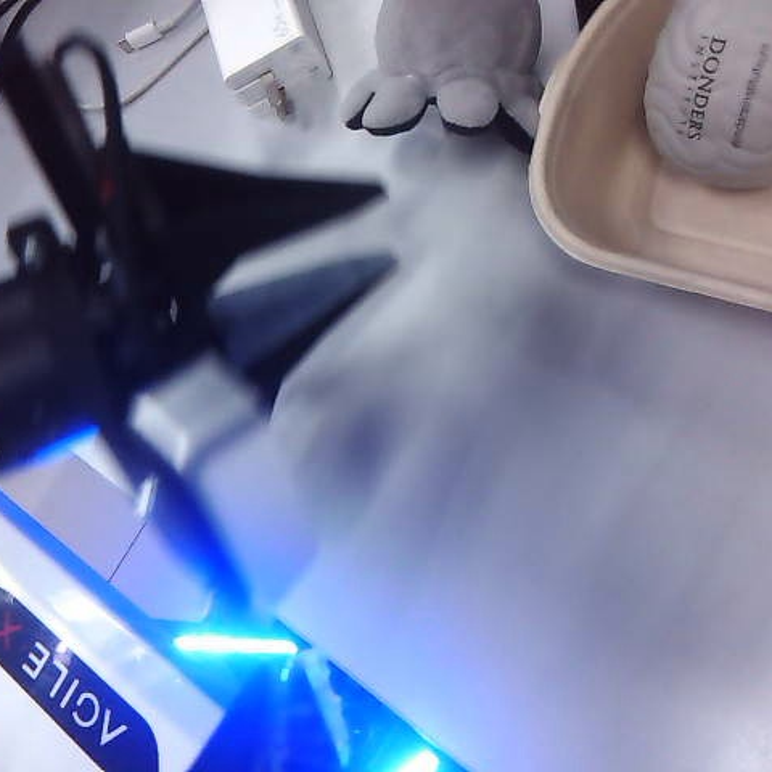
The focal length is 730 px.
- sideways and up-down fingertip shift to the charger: 0.032 meters left and 0.040 meters up
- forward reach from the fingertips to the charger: 0.291 meters
